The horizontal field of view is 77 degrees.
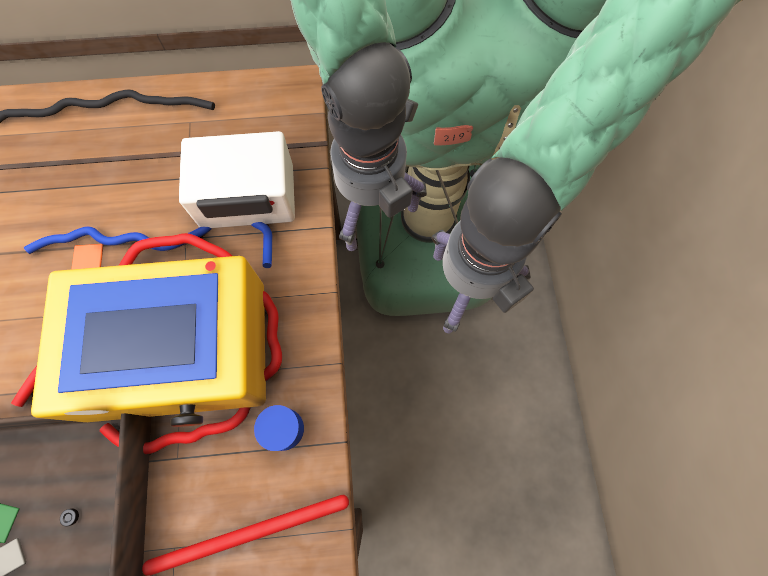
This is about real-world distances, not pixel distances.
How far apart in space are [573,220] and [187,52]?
47.73 inches

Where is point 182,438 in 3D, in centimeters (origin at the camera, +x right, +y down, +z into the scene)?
(-32.3, 24.1, 77.5)

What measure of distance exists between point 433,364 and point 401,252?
386 mm

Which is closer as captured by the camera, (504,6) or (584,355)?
(504,6)

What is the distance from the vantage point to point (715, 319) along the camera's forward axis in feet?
2.980

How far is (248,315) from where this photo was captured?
2.416ft

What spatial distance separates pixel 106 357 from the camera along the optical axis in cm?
68.7

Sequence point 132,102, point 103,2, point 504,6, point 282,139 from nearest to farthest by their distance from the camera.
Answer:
point 504,6 < point 282,139 < point 132,102 < point 103,2

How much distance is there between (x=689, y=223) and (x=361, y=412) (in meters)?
1.027

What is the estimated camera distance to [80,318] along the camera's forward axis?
0.708 meters

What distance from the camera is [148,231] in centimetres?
91.1

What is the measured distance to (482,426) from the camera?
1520 millimetres

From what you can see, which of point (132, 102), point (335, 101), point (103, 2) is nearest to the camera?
point (335, 101)

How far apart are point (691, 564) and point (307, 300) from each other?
99.9 cm

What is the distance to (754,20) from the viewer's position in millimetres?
766

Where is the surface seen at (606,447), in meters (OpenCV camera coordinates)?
(0.637, 0.456, 1.385)

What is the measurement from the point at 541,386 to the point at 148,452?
118.9 cm

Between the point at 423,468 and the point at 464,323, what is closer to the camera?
the point at 423,468

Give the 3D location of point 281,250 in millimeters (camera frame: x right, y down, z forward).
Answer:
(-191, -70, 902)

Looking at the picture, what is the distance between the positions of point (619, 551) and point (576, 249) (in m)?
0.868

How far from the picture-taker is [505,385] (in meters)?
1.561

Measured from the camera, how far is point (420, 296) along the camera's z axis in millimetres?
1471

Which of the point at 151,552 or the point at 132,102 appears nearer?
the point at 151,552
